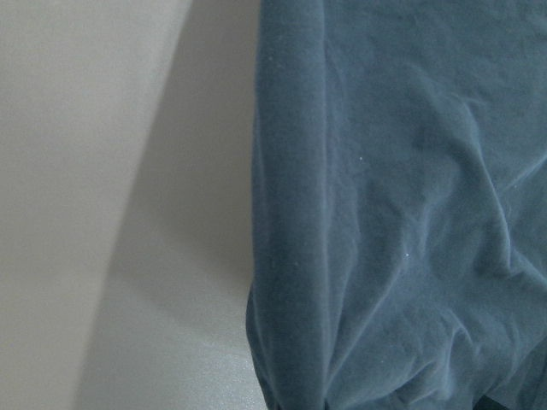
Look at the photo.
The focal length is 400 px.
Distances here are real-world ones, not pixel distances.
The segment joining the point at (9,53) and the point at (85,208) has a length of 3 inches.
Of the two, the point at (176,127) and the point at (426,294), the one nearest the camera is the point at (176,127).
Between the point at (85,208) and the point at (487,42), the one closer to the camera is the point at (85,208).
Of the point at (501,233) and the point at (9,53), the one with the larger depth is the point at (501,233).
